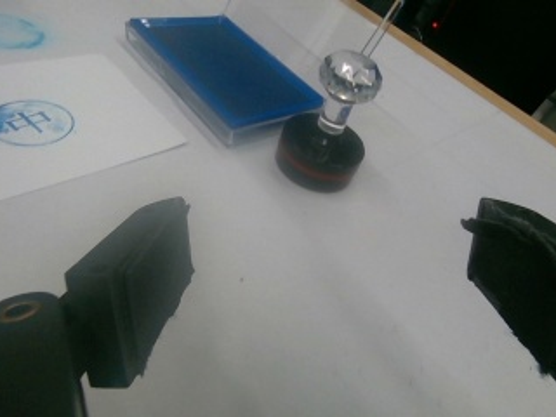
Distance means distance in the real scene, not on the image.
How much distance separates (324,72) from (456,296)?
140mm

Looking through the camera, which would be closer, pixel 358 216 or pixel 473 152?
pixel 358 216

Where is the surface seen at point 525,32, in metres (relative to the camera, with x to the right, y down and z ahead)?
(0.982, -0.700, 1.429)

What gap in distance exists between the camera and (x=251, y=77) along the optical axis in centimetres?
27.3

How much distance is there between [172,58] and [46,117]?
0.296ft

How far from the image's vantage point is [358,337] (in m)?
0.17

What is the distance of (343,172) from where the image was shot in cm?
22.0

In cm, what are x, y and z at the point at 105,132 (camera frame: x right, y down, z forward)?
(-9.7, -4.3, 21.7)

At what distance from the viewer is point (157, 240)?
0.08m

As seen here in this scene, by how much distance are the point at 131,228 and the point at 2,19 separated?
276mm

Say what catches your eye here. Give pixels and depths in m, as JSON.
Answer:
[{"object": "stamp", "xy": [327, 141], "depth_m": 0.221}]

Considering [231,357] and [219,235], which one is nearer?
[231,357]

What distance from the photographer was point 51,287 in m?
0.15

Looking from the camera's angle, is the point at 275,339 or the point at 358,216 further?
the point at 358,216

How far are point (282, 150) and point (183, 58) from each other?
10.4cm

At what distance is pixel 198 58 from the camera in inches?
10.66

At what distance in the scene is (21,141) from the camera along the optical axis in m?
0.20

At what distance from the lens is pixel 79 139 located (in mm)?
208
